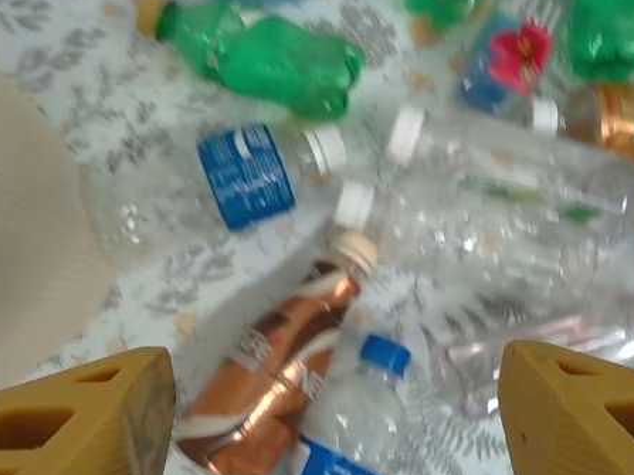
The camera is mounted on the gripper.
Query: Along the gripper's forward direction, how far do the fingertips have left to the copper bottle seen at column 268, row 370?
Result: about 6.5 in
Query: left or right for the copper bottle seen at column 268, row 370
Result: left
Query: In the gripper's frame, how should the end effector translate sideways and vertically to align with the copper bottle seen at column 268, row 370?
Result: 1.4 in to the left; 6.6 in down
